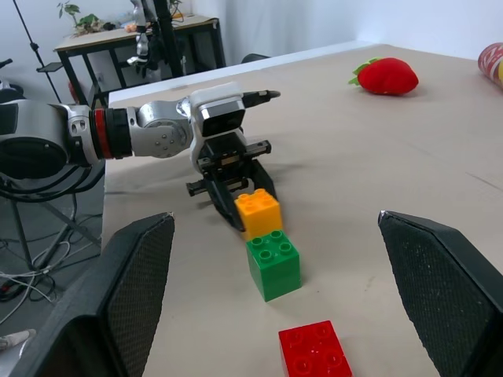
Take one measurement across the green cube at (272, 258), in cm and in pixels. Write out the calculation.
True size ≈ 4.5 cm
Endpoints: (263, 236), (287, 292)
Size in pixels = sqrt((287 - 263)^2 + (292 - 236)^2) = 61 px
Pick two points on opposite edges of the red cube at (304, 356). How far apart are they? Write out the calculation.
True size ≈ 3.1 cm
Endpoints: (283, 361), (341, 348)
Size in pixels = sqrt((341 - 283)^2 + (361 - 348)^2) = 59 px
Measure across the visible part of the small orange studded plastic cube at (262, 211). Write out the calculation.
True size ≈ 3.4 cm
Endpoints: (241, 217), (279, 208)
Size in pixels = sqrt((279 - 241)^2 + (217 - 208)^2) = 39 px
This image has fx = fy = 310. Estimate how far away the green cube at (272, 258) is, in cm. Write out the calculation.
Distance from the camera = focal length * true size / size in pixels = 310 * 4.5 / 61 = 22.9 cm
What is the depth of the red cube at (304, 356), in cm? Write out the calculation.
Distance from the camera = focal length * true size / size in pixels = 310 * 3.1 / 59 = 16.3 cm
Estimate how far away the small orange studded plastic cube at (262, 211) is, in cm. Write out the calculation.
Distance from the camera = focal length * true size / size in pixels = 310 * 3.4 / 39 = 27.0 cm
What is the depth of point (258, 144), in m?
0.337
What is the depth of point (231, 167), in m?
0.324
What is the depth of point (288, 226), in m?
0.290
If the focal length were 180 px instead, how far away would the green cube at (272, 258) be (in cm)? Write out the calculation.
Distance from the camera = focal length * true size / size in pixels = 180 * 4.5 / 61 = 13.3 cm
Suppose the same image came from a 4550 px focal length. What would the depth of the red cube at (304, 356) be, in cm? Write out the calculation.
Distance from the camera = focal length * true size / size in pixels = 4550 * 3.1 / 59 = 239.1 cm
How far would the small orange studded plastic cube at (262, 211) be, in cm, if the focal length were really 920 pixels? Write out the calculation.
Distance from the camera = focal length * true size / size in pixels = 920 * 3.4 / 39 = 80.2 cm
